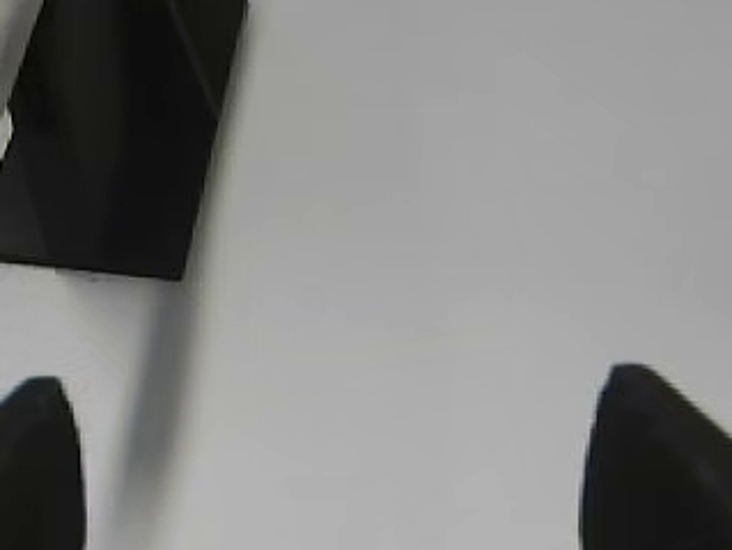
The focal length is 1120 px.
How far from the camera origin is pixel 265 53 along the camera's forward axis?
48.5 centimetres

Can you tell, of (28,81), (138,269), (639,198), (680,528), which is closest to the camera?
(680,528)

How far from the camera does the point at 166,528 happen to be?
0.361 metres

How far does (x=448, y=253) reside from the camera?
0.430m

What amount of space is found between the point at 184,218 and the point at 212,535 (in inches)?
4.89

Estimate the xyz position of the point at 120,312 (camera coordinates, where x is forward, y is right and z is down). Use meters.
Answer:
(0.406, -0.088, 0.014)

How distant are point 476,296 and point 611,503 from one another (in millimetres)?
309

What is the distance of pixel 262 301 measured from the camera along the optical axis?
41.3cm

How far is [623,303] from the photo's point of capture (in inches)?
16.61

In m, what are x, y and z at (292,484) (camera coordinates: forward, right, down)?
(0.373, -0.024, 0.069)

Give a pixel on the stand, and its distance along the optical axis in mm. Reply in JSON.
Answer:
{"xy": [108, 156], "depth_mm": 397}

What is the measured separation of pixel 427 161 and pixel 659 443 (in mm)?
360

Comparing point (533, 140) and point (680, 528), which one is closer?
point (680, 528)

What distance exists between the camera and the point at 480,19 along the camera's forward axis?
1.658 ft

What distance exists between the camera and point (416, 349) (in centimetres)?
40.5

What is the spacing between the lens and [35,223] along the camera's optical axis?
42.1cm

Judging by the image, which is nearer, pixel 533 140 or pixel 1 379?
pixel 1 379

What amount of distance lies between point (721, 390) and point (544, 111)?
0.141m
